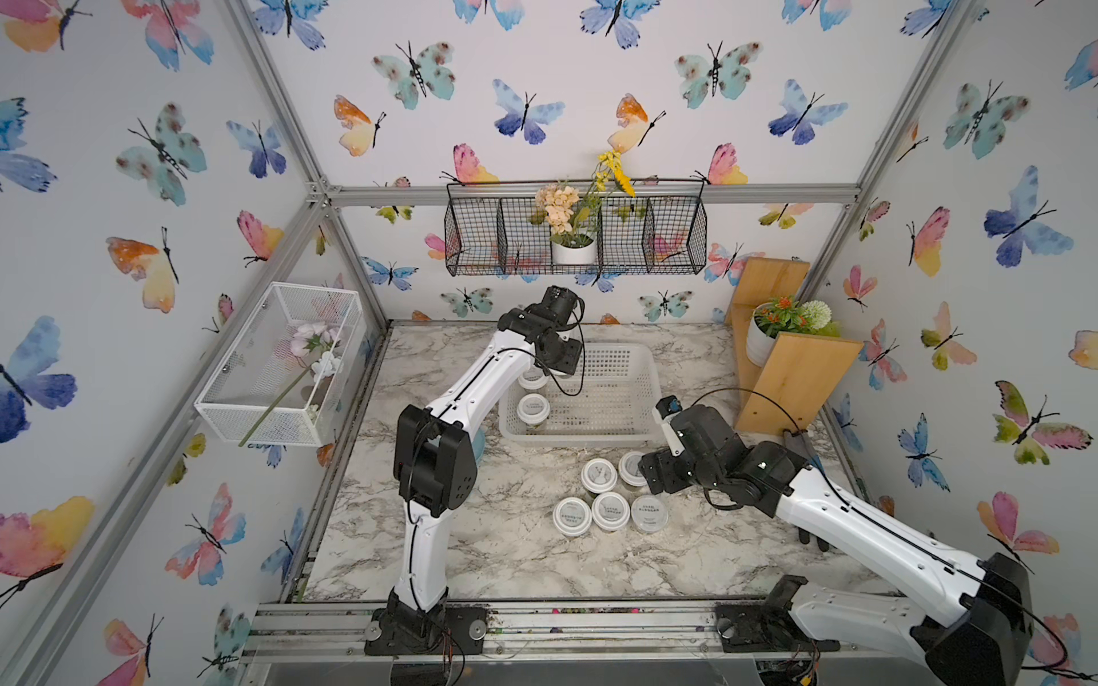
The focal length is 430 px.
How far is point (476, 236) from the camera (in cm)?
101.9
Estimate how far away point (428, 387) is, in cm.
109.3
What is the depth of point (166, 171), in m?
0.627
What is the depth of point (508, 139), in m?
0.888
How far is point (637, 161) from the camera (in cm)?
92.3
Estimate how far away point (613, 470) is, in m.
0.877
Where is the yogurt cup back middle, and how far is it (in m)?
(597, 475), 0.871 m
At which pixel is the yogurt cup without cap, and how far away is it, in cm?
(649, 513), 83.8 cm
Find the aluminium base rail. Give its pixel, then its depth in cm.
(565, 632), 76.3 cm
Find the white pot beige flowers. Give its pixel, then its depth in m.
(571, 214), 0.838 m
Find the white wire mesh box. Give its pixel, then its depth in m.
(294, 364), 0.750 m
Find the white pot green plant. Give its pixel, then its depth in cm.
(768, 319), 94.3 cm
